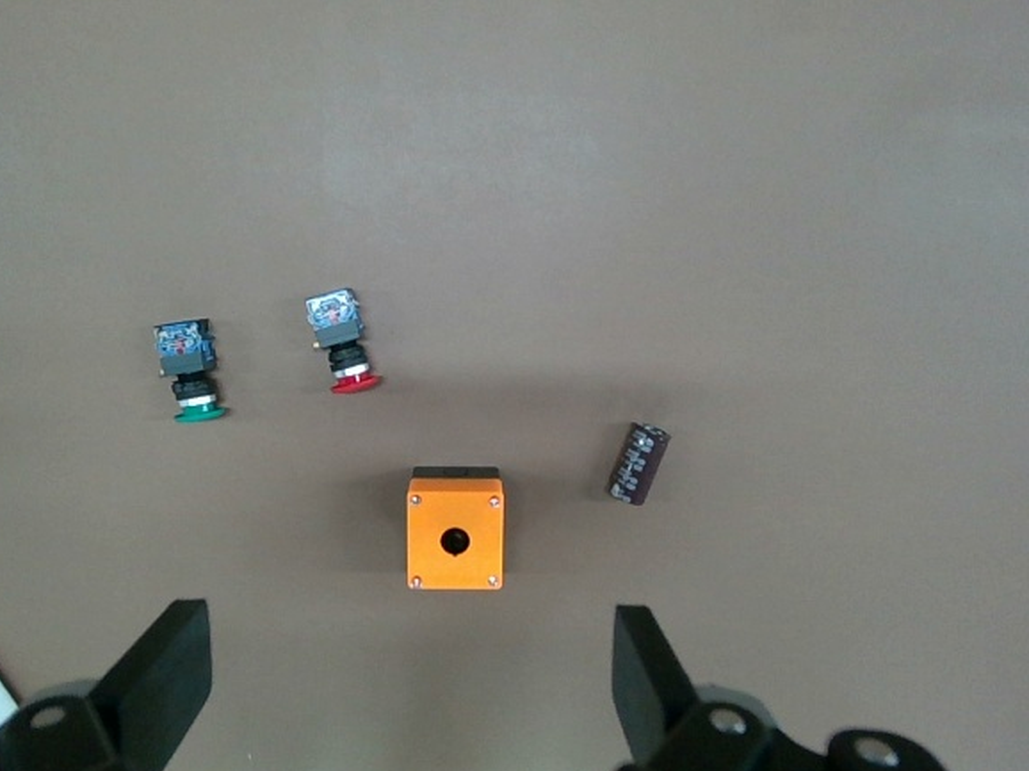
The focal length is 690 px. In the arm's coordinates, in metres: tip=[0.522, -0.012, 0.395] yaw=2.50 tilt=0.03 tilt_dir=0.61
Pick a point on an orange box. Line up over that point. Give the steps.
Orange box: at (456, 503)
Spot straight below the gripper: (449, 376)
Offset right in the picture ≈ 0.005 m
Offset up in the picture ≈ -0.086 m
Picture right, in the arm's axes = (cos(yaw), sin(yaw)) = (cos(2.50), sin(2.50)) = (-0.801, 0.598)
Picture up, in the arm's axes = (-sin(yaw), cos(yaw)) = (-0.598, -0.801)
Move = offset right × picture right + offset up × picture up = 0.005 × (-0.801, 0.598) + (-0.086) × (-0.598, -0.801) = (0.047, 0.072) m
Goal = tip + move = (0.522, -0.012) + (0.047, 0.072) = (0.569, 0.060) m
Length of the move = √(0.047² + 0.072²) = 0.086 m
Lined up before the move (within 0.02 m)? 0.086 ≥ 0.02, so no
